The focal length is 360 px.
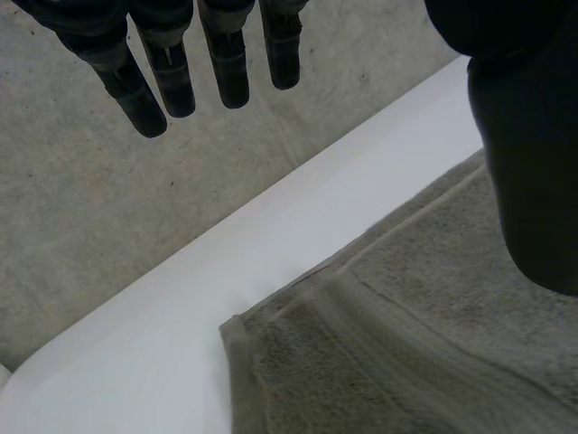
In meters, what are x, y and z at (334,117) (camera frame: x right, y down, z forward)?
(0.087, -0.198, 0.688)

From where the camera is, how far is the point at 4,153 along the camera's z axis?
1.612 ft

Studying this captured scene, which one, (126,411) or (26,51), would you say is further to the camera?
(26,51)

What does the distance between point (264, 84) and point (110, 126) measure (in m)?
0.262

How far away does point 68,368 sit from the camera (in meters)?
0.411

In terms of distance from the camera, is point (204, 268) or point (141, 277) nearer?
point (204, 268)

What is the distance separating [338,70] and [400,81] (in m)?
0.150

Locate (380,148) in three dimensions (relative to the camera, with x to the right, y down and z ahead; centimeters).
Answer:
(13.1, -10.3, 51.2)

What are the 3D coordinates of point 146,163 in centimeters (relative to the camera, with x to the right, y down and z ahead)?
(-23.0, -9.1, 56.7)

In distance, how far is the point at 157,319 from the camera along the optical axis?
39.4 centimetres

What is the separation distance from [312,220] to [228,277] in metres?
0.119

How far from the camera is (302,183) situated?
0.565m

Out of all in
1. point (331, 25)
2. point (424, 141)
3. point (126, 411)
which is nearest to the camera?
point (126, 411)

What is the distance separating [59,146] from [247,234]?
30.7 cm

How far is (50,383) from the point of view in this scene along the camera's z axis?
40.1 centimetres

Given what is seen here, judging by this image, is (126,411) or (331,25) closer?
(126,411)

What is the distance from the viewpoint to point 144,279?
21.96 inches

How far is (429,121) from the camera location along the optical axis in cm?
49.9

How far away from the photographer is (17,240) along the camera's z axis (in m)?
0.513

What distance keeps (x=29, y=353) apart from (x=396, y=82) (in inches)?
32.10

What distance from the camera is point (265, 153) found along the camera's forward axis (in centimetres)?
64.4

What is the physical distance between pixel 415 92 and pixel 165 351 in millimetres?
636

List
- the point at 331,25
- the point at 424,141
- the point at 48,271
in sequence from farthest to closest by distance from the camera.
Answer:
the point at 331,25, the point at 48,271, the point at 424,141
